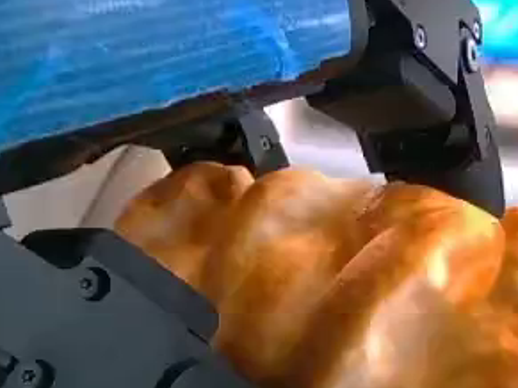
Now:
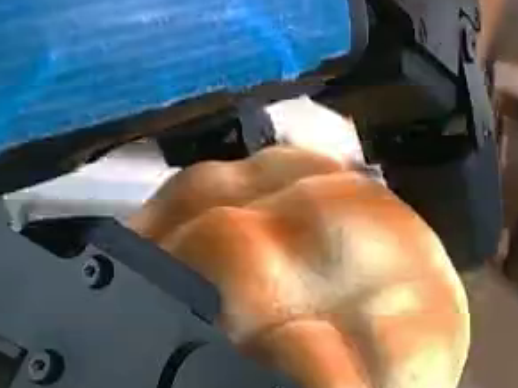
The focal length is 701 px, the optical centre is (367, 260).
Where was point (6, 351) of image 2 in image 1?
on the gripper
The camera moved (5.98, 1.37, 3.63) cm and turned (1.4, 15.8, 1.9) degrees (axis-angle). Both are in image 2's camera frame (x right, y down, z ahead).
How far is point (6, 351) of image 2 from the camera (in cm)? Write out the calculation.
In image 1: it moves with the camera, so can't triangulate
Depth by eye ~ 8.6 cm
